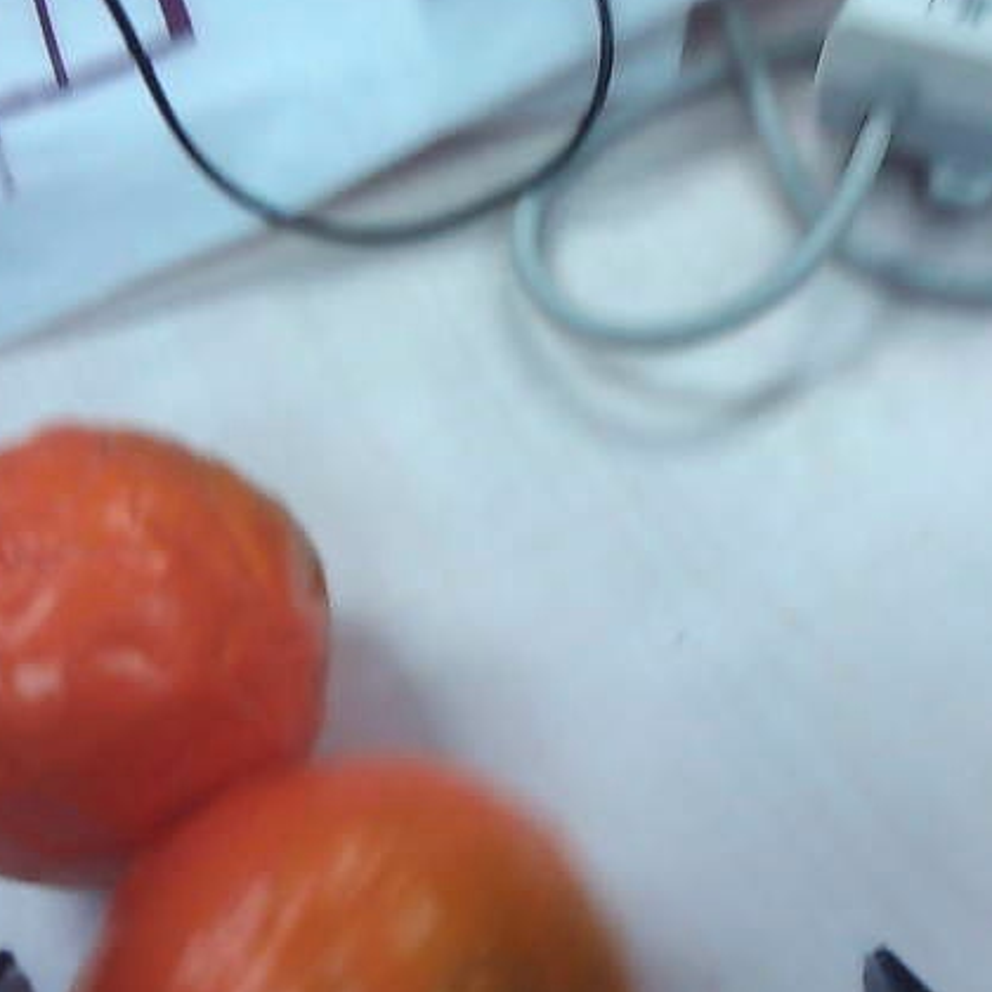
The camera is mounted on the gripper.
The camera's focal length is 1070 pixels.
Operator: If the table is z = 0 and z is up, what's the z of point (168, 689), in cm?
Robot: About 6.0 cm
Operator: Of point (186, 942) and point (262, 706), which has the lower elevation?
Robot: Point (262, 706)
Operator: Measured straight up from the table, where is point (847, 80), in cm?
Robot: About 2.7 cm
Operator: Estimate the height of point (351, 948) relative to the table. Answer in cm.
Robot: About 7.2 cm
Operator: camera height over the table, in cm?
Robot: About 20.2 cm
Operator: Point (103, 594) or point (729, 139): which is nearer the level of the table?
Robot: Point (729, 139)
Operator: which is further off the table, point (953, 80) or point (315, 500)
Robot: Point (953, 80)
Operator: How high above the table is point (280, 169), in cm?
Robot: About 1.8 cm
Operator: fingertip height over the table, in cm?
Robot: About 10.1 cm
